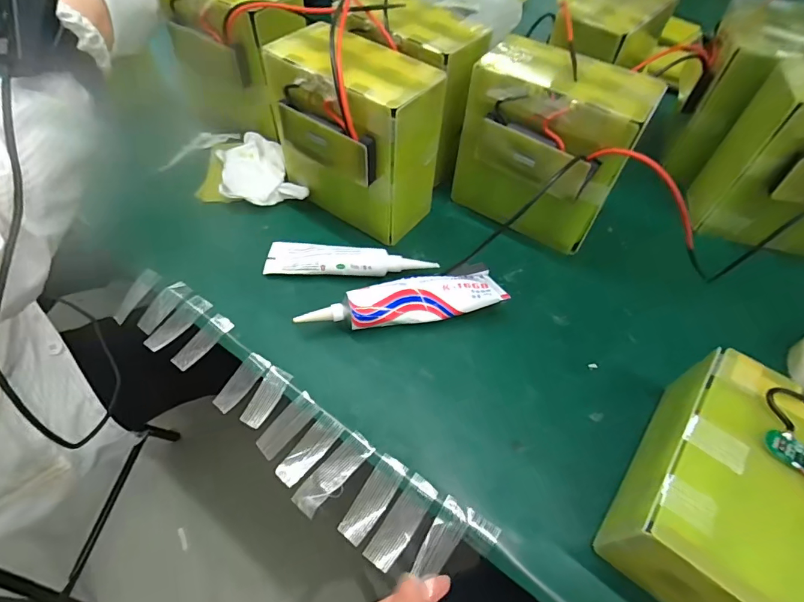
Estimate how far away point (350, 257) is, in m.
0.384
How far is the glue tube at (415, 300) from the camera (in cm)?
36.6
